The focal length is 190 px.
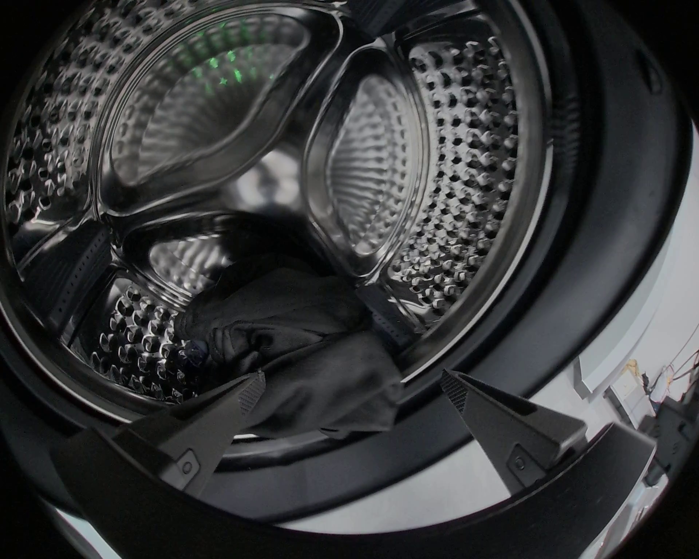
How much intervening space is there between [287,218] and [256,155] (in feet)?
0.282

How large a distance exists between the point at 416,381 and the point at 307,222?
0.224 metres

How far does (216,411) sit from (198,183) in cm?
22.0

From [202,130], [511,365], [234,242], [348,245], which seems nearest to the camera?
[511,365]

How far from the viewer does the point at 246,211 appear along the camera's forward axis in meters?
0.202

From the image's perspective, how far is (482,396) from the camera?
5.5 cm

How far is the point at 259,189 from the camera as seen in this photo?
193 millimetres

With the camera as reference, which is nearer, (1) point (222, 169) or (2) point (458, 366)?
(2) point (458, 366)

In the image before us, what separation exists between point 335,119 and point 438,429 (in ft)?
1.058

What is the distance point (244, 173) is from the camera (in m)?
0.175

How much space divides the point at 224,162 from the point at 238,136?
0.105ft

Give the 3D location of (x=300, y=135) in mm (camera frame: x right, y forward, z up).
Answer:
(-53, 176, 158)

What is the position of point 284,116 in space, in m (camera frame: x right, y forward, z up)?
(-0.067, 0.152, 0.168)

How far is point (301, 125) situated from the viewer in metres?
0.167

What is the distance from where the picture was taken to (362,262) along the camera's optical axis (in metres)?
0.330

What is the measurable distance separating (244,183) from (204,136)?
70mm

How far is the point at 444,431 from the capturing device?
112mm

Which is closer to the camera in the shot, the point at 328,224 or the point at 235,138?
the point at 235,138

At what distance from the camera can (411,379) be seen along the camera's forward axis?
5.98 inches

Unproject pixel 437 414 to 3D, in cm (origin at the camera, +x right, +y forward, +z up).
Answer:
(7.1, 12.3, -11.0)

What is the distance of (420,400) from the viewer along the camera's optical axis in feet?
0.448

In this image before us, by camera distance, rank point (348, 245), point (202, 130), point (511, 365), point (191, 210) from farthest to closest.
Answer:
point (348, 245)
point (191, 210)
point (202, 130)
point (511, 365)

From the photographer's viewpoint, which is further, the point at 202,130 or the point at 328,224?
the point at 328,224
